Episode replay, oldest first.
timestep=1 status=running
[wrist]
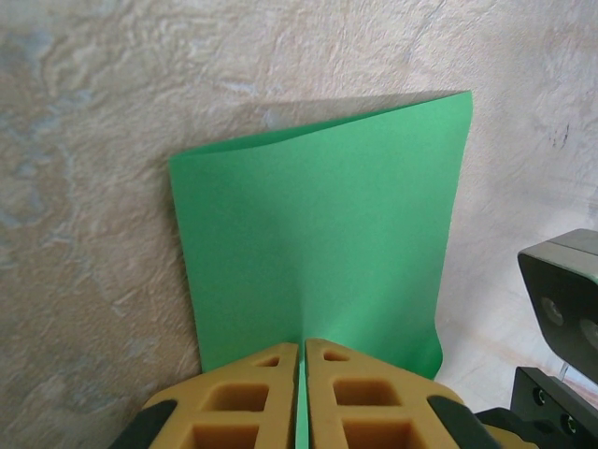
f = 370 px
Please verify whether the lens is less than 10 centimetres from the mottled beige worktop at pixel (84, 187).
yes
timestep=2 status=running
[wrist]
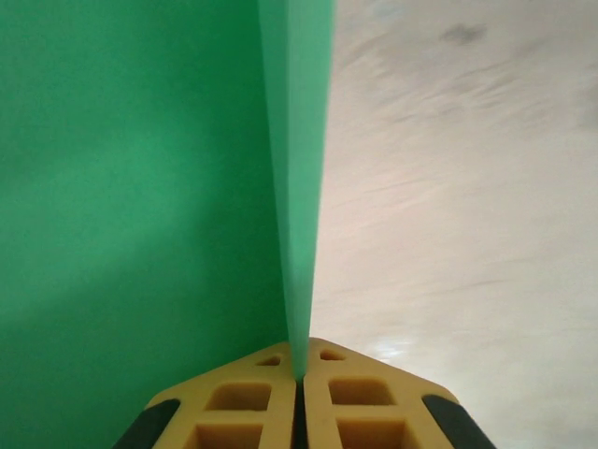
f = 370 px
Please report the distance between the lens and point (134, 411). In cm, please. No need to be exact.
12 centimetres
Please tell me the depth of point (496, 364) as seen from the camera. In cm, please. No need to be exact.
26 centimetres
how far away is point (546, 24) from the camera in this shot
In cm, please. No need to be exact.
33 centimetres
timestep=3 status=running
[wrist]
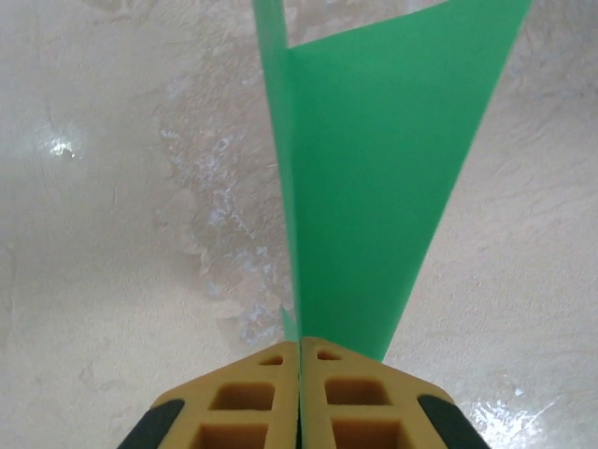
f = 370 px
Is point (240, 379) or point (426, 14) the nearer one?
point (240, 379)
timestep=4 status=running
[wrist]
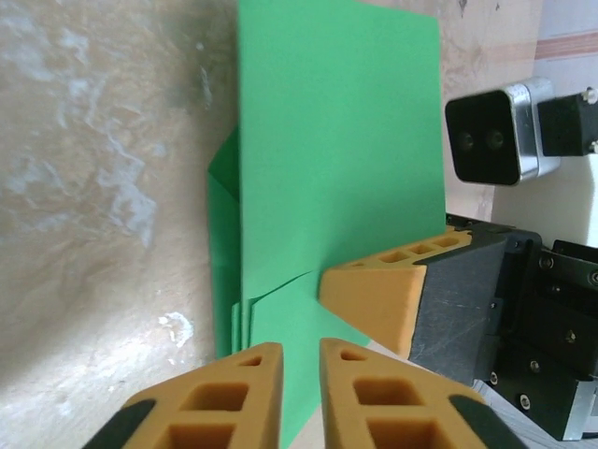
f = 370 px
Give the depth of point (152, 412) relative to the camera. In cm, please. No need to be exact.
6 centimetres
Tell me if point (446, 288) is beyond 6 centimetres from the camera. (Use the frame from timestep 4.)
yes
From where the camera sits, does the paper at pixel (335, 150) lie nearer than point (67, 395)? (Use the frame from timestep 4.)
no
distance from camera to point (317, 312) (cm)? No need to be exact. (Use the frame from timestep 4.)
15 centimetres
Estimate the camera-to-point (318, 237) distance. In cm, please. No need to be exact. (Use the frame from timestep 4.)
14 centimetres
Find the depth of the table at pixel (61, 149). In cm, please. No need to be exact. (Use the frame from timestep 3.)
22 centimetres
